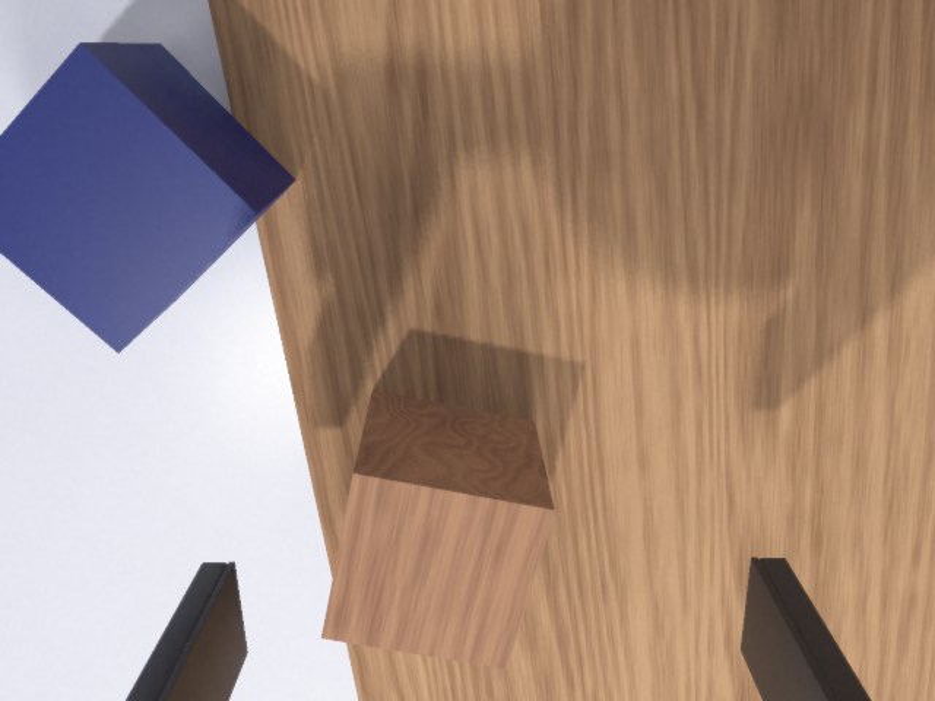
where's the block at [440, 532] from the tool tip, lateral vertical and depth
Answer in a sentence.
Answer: To bring the fingertips to the block at [440, 532], the gripper must move 0.008 m left, 0.004 m up and 0.013 m forward.
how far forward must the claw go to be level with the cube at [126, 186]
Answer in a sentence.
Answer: The gripper's remaining advance to be level with the cube at [126, 186] is 0.013 m.
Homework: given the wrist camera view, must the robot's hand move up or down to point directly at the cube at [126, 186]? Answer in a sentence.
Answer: To point straight at the cube at [126, 186], the robot's hand shifts in its camera picture up.
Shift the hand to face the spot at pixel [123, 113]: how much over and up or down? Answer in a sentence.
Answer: The in-plane displacement between the gripper axis and the spot at pixel [123, 113] amounts to 0.051 m left and 0.071 m up.
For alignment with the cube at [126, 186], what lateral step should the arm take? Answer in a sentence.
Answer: The arm's lateral step to align the jaws with the cube at [126, 186] is 0.052 m left.
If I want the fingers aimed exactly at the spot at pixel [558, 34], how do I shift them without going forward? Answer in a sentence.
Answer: The alignment correction needed for the spot at pixel [558, 34] in the gripper's frame is 0.011 m right and 0.082 m up.
